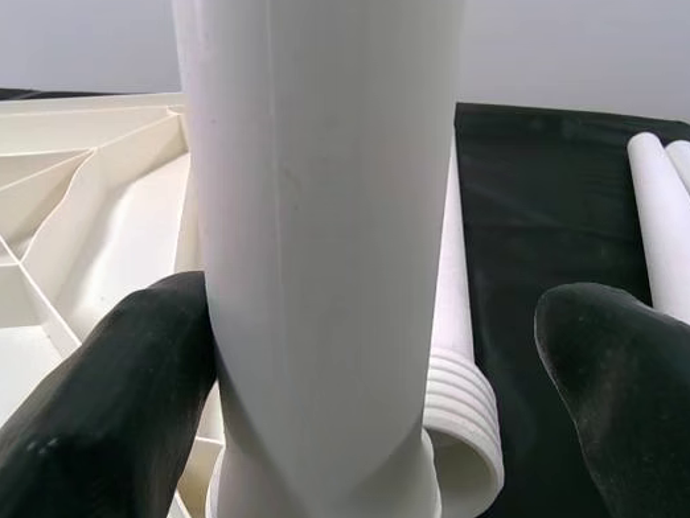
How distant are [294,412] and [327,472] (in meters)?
0.011

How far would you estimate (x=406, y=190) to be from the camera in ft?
0.216

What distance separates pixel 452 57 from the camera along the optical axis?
66mm

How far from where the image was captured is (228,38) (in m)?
0.059

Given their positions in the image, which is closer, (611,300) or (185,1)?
(185,1)

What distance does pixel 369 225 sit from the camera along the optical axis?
6.5cm

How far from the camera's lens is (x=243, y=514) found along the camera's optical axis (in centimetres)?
8.7

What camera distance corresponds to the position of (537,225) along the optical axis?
40.1 cm

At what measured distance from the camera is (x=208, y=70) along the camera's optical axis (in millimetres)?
62

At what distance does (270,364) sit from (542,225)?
1.204 ft

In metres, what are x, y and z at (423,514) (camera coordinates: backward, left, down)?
(-0.093, -0.014, 0.044)

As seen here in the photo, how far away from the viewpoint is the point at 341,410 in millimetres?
75

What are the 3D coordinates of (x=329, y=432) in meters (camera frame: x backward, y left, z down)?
(-0.076, 0.002, 0.025)

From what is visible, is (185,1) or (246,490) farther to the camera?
(246,490)

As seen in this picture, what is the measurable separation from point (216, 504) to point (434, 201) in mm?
65

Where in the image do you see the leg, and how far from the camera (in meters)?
(320, 209), 0.063 meters
